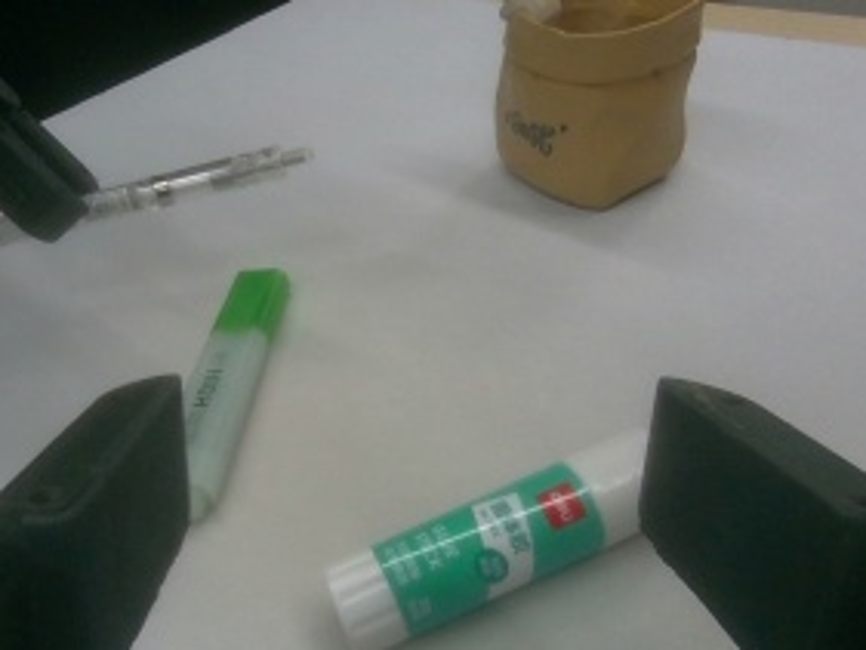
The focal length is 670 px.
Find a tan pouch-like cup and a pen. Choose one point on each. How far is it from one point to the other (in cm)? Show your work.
Tan pouch-like cup: pixel (596, 60), depth: about 25.1 cm
Pen: pixel (217, 398), depth: about 23.6 cm
Gap in the image plane: about 18.9 cm
Depth gap = 25.1 - 23.6 = 1.5 cm
Distance = sqrt(gap in the image plane^2 + depth gap^2) = sqrt(18.9^2 + 1.5^2) = 19.0 cm
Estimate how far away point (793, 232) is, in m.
0.265
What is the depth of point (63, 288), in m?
0.328
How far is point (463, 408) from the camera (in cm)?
23.3
